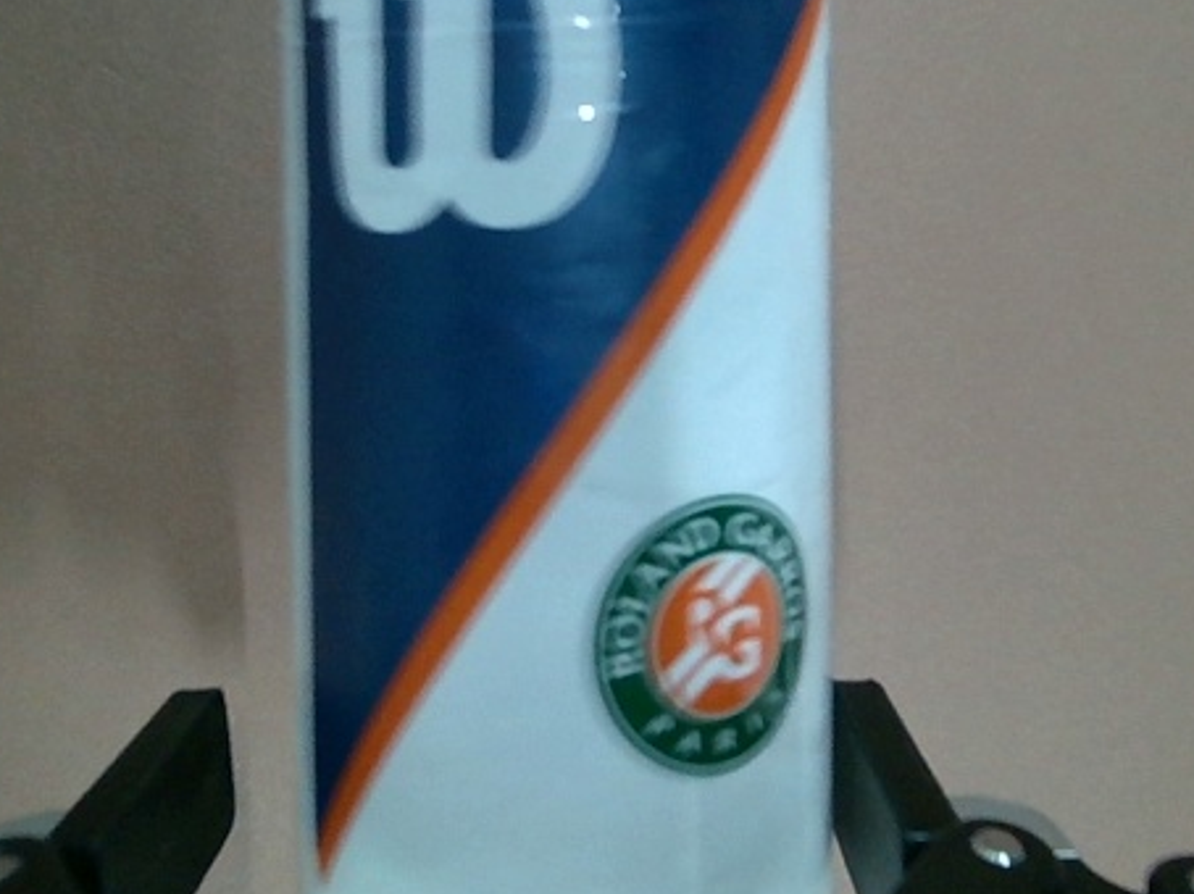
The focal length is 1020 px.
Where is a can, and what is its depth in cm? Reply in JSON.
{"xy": [558, 203], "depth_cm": 10.1}
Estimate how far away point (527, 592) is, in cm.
10.4
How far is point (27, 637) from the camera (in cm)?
17.7
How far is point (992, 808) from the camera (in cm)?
20.3
